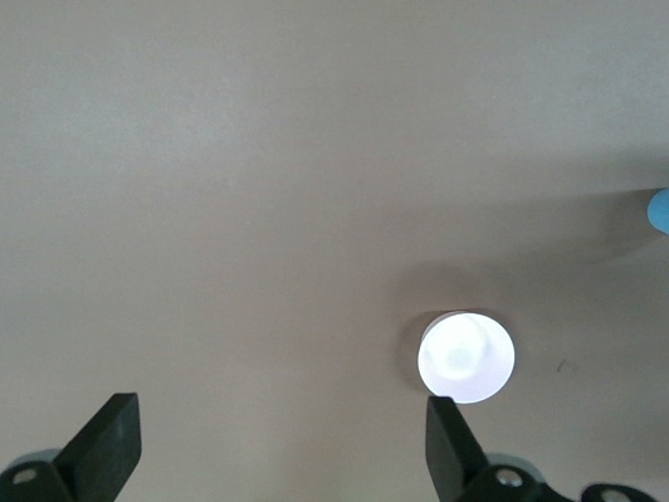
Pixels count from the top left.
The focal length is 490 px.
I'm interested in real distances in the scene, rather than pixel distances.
what is distance between the point at (302, 189) and the point at (131, 15)
About 29.4 cm.
What distance separates the point at (206, 332) from the camera?
About 64.5 cm.
Estimate, in the real 3D scene, the distance from the point at (206, 332) to the point at (625, 220).
About 55.6 cm.
Guess how far the point at (484, 267) is from the lens.
About 63.3 cm.
